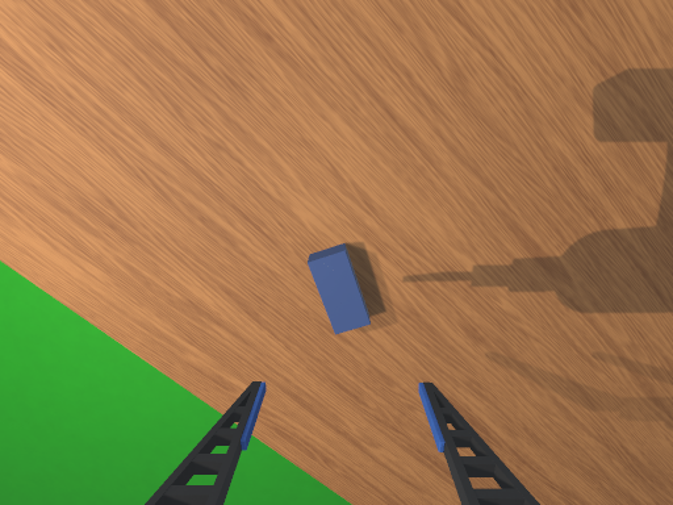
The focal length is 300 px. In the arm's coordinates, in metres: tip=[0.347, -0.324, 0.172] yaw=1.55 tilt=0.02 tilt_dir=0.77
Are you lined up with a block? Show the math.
Block: pixel (339, 288)
Where the gripper would land: (339, 291)
Error right in the image: about 0.000 m
Error up in the image: about 0.003 m
Image right, in the arm's axes = (cos(yaw), sin(yaw)) = (cos(1.55), sin(1.55)) = (0.021, 1.000)
Image up, in the arm's axes = (-sin(yaw), cos(yaw)) = (-1.000, 0.021)
Move = error right * image right + error up * image up = 0.000 * (0.021, 1.000) + 0.003 * (-1.000, 0.021) = (-0.003, 0.000) m
Target = tip + move = (0.347, -0.324) + (-0.003, 0.000) = (0.344, -0.324) m
Distance to move = sqrt((-0.003)^2 + 0.000^2) = 0.003 m
Lined up (within 0.02 m)? 0.003 < 0.02, so yes
